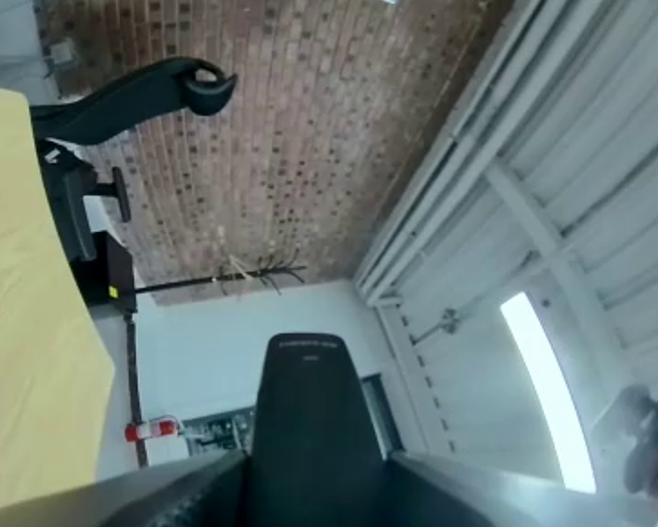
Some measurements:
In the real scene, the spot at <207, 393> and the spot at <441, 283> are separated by 8 ft, point to point.
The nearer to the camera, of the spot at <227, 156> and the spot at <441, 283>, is the spot at <227, 156>.
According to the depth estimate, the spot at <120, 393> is 6 ft from the camera.
